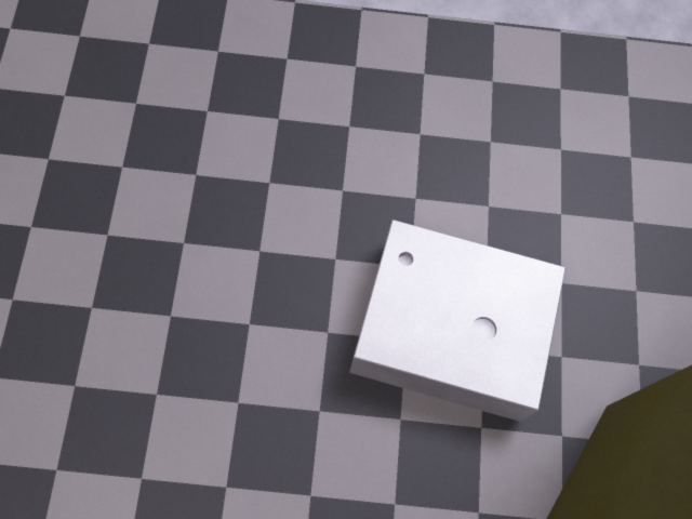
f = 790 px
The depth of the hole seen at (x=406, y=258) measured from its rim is 0.5 cm.
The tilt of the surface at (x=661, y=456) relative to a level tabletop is 90°.
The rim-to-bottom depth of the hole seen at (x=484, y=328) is 0.3 cm.
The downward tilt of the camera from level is 69°.
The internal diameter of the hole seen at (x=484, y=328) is 1.0 cm.
